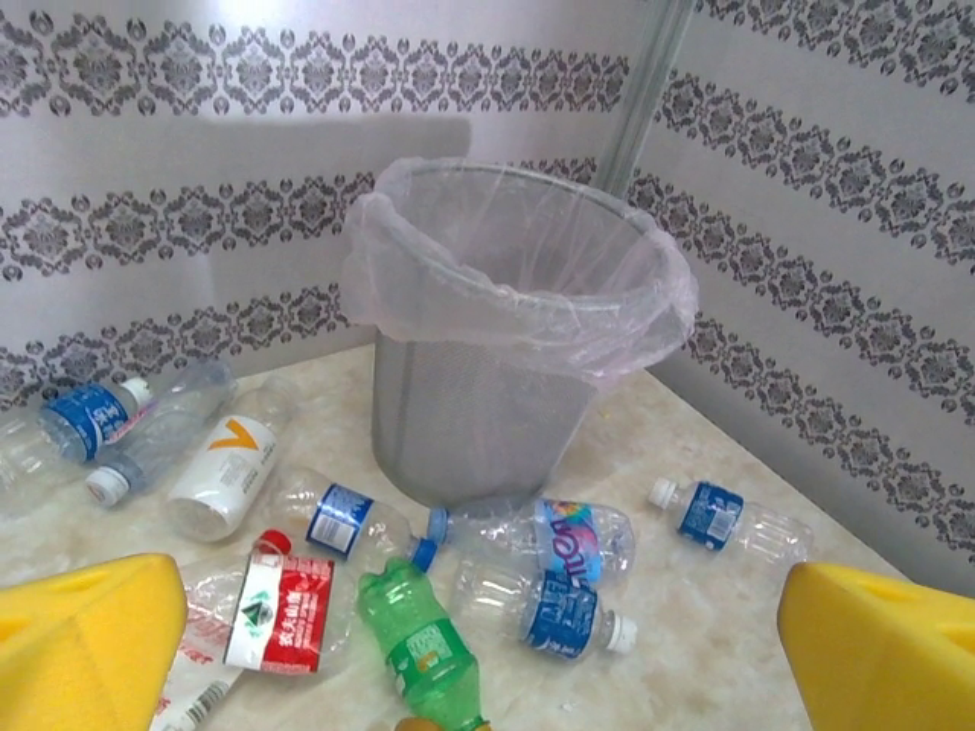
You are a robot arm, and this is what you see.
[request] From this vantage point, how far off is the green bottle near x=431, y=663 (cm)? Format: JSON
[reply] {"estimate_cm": 43}
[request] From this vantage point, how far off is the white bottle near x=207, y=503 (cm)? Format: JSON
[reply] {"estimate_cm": 50}
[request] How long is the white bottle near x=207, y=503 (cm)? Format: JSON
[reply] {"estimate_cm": 19}
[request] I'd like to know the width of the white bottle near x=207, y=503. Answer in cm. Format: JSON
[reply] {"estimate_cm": 6}
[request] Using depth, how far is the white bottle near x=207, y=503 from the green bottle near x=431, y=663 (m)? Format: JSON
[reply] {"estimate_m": 0.23}
